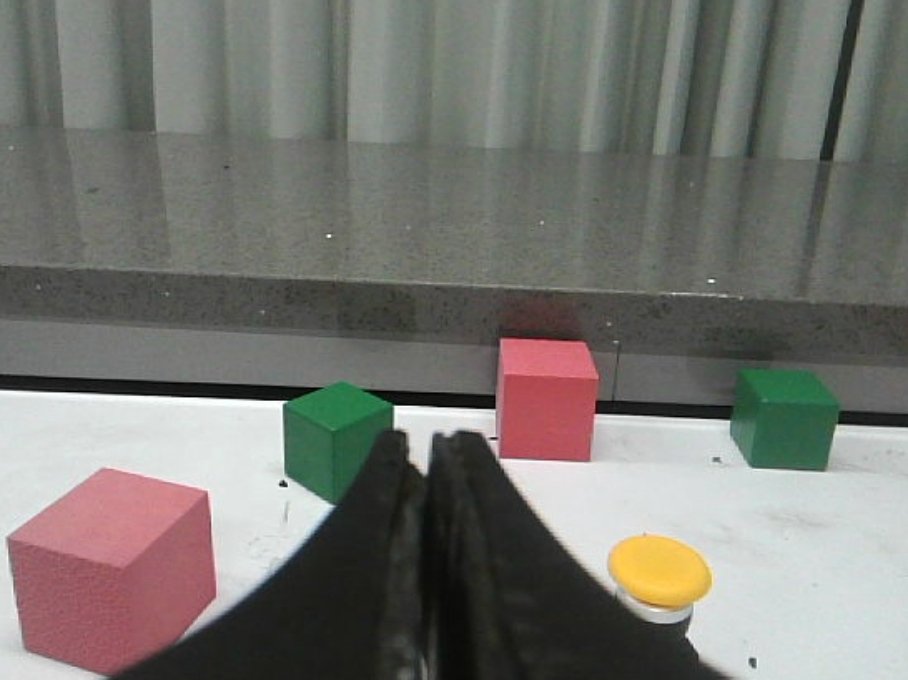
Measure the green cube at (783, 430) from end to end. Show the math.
Physical size ≈ 6.3 cm
Edge pixels: (780, 467), (788, 371)
Size in the image = √((788 - 780)² + (467 - 371)²) = 96 px
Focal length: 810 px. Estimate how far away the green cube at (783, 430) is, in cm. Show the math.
Depth = focal length × physical size / size in the image = 810 × 6.3 / 96 = 53.2 cm
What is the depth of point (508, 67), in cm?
111.4
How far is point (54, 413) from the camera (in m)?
0.569
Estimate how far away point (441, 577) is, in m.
0.100
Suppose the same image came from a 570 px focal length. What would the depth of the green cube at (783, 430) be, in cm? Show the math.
Depth = focal length × physical size / size in the image = 570 × 6.3 / 96 = 37.4 cm
